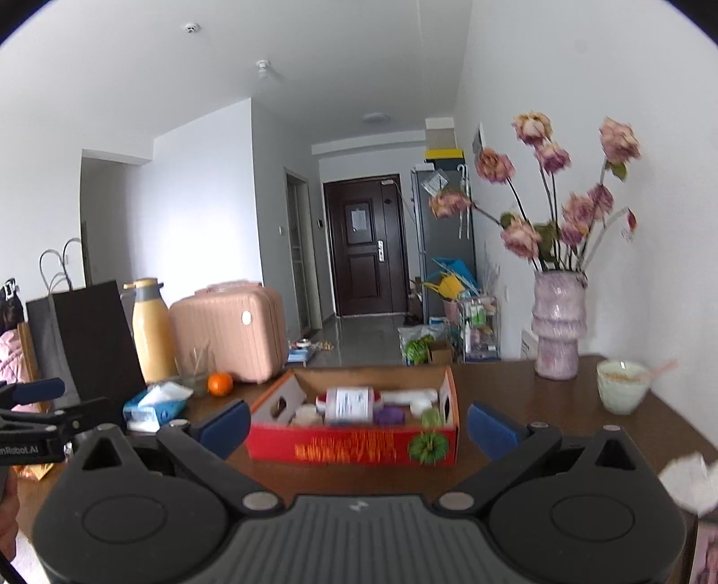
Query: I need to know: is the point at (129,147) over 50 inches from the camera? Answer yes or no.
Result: yes
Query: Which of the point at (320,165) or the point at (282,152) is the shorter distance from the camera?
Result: the point at (282,152)
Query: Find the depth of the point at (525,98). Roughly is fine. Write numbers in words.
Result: forty inches
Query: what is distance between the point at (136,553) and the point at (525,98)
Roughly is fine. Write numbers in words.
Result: sixty-one inches
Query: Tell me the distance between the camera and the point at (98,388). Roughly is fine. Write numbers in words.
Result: twenty inches
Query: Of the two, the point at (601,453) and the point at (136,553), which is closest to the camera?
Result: the point at (136,553)
